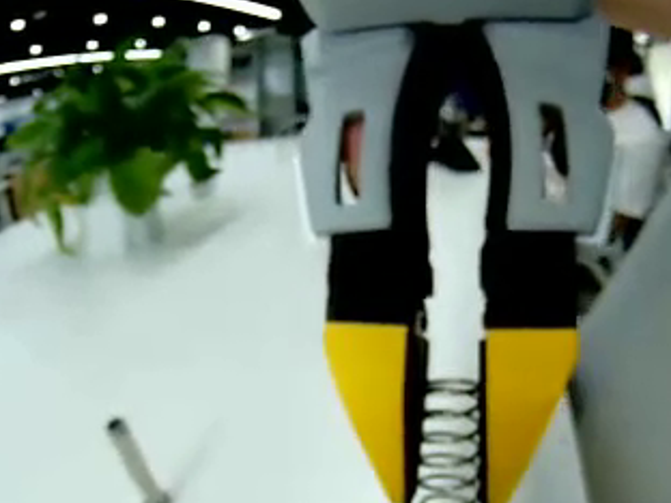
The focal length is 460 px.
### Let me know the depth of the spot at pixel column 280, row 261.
It's 522 mm away.

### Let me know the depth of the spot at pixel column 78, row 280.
It's 536 mm away.

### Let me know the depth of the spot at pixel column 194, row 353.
It's 349 mm away.

